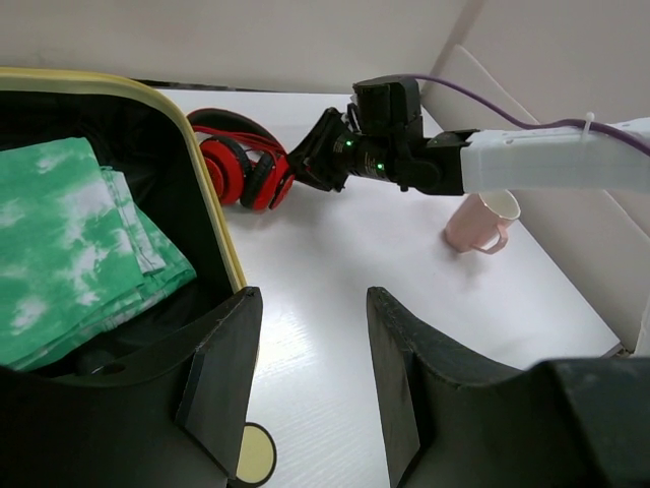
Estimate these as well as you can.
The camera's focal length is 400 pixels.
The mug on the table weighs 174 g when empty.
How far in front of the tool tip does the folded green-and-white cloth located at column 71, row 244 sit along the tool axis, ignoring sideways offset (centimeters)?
15.6 cm

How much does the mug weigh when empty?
174 g

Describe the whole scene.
A robot arm reaches across a white table and its dark gripper is at a pair of headphones. A mug stands beyond the arm, and an open black container with pale yellow edging on the left holds a folded tie-dye cloth. The dark jaws of the camera's own gripper fill the bottom of the view.

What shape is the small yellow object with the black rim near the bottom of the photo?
Round

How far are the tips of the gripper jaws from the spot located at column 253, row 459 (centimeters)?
26.6 cm

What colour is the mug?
Light pink

